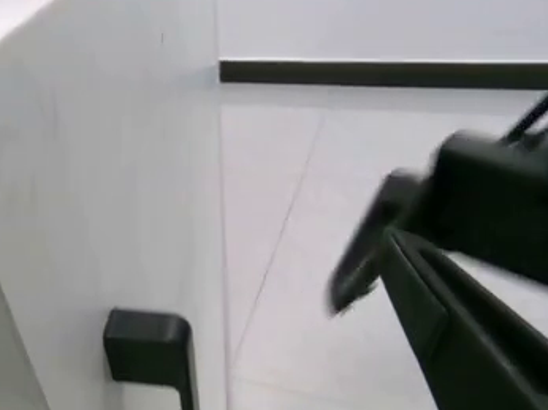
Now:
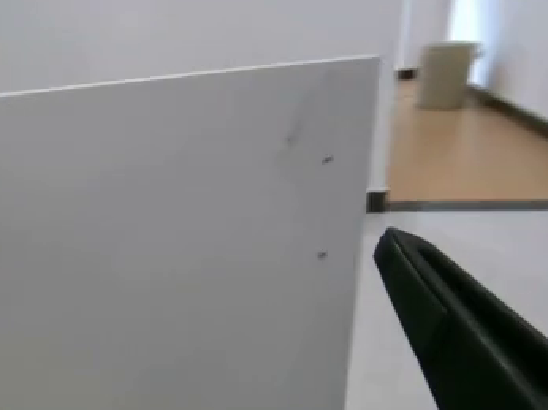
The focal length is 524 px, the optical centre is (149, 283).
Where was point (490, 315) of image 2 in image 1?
on the gripper
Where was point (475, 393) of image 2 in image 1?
on the gripper
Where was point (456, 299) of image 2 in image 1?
on the gripper
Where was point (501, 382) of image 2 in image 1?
on the gripper
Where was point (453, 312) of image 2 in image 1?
on the gripper
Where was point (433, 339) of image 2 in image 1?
on the gripper
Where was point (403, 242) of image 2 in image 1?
on the gripper
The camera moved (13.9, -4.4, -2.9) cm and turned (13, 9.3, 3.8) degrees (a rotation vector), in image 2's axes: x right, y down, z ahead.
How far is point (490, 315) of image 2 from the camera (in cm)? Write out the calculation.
Same point in image 1: it moves with the camera, so can't triangulate
Estimated depth ≈ 9.5 cm
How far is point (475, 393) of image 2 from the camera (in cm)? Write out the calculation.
Same point in image 1: it moves with the camera, so can't triangulate
Estimated depth ≈ 9.0 cm
